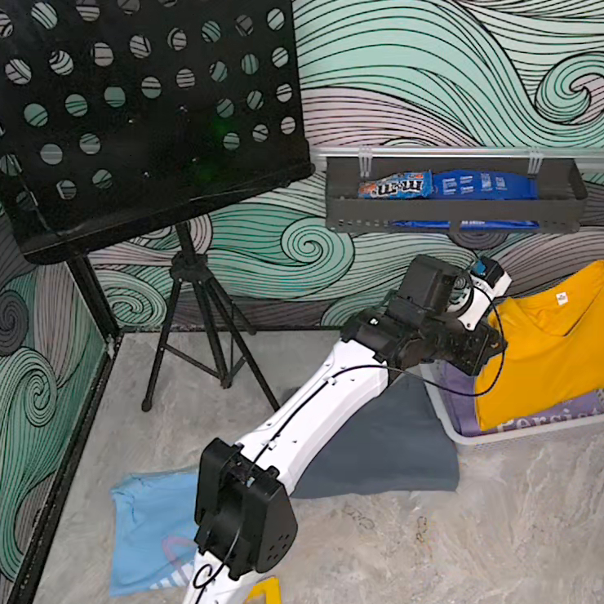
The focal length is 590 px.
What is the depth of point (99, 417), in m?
1.084
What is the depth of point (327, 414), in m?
0.607
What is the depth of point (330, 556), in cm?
92.5
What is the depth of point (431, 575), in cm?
90.1
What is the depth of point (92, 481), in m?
0.990
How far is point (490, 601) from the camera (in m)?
0.876
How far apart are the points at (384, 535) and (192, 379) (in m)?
0.489
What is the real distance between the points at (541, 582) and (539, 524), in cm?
9.5
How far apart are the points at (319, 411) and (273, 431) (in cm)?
5.2
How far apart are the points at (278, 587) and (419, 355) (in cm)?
42.9
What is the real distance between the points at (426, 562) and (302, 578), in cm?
19.3
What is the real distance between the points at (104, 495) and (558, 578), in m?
0.740
